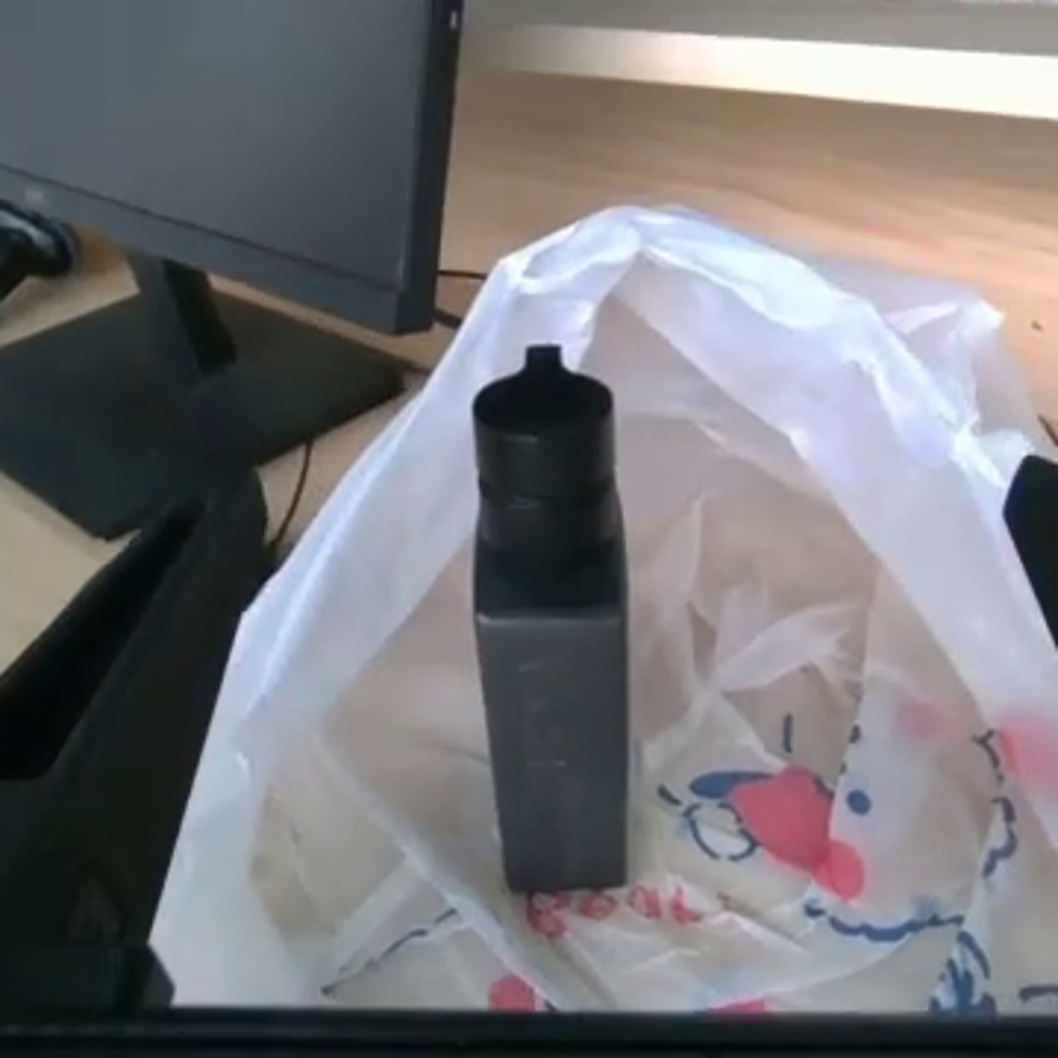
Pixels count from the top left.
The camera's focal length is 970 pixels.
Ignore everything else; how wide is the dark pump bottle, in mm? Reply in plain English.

Probably around 32 mm.

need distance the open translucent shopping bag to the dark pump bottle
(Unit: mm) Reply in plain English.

I get 120 mm.

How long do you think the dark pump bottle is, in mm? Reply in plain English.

Estimated 141 mm.

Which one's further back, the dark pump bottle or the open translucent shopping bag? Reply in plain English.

The open translucent shopping bag is the farther one.

